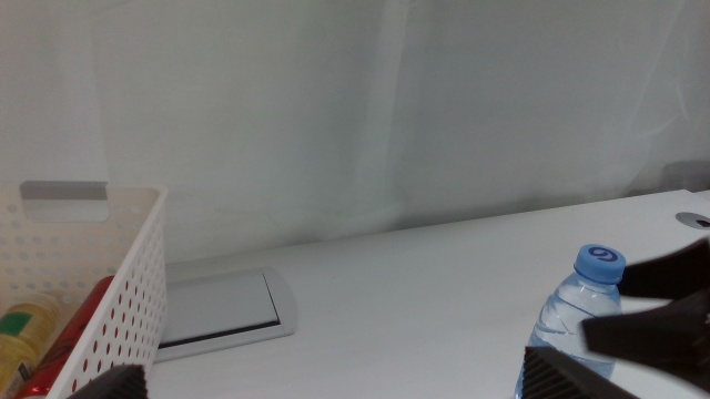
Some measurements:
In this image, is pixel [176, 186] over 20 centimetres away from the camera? Yes
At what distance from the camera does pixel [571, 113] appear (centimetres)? Roughly 71.3 centimetres
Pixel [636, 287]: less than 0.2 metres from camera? No
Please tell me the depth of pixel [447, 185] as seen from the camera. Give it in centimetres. Roughly 69.9 centimetres
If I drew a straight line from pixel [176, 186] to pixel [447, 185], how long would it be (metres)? Roughly 0.354 metres
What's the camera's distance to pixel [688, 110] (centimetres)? Roughly 81.1 centimetres
